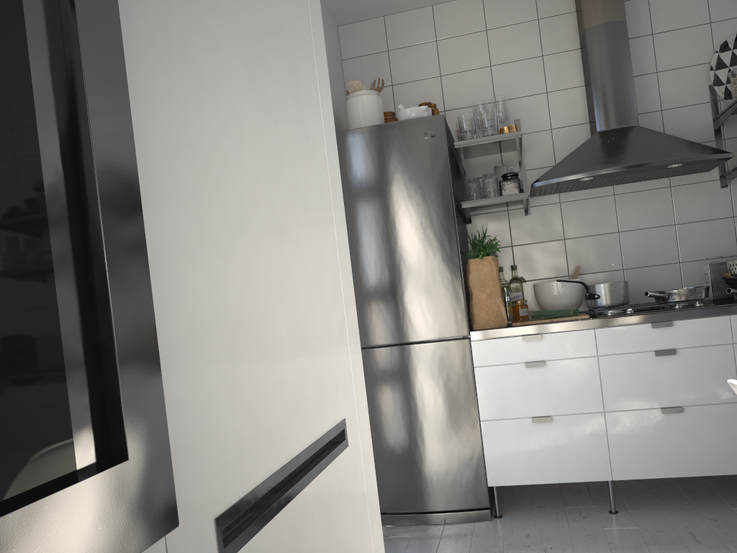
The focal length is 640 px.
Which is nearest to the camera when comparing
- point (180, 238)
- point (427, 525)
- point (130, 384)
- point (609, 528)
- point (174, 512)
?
point (130, 384)

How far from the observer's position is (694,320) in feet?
8.51

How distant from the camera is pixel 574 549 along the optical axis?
7.88 feet

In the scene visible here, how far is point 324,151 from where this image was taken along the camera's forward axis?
1.08m

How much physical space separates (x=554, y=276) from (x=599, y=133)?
74 centimetres

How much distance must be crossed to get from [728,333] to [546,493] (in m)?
1.12

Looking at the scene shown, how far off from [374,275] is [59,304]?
246 cm

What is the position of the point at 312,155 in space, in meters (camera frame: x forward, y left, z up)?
(1.01, 0.09, 0.23)

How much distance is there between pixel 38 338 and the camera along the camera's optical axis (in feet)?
1.29

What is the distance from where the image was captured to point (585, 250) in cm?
330

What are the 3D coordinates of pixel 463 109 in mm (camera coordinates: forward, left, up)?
(3425, -512, 1029)

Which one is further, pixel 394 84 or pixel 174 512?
pixel 394 84

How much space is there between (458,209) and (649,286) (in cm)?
110

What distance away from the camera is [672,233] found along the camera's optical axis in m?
3.21

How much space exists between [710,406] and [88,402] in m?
2.69

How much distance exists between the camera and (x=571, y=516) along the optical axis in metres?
2.74

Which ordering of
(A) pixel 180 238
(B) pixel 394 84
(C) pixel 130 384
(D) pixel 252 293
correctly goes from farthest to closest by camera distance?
(B) pixel 394 84
(D) pixel 252 293
(A) pixel 180 238
(C) pixel 130 384

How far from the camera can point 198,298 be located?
594 millimetres

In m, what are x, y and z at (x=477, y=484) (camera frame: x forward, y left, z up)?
(2.80, -0.48, -0.80)

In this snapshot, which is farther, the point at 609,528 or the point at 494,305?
the point at 494,305

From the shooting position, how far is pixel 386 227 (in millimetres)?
2845

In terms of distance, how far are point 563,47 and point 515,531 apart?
7.86 feet

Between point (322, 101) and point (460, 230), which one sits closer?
point (322, 101)
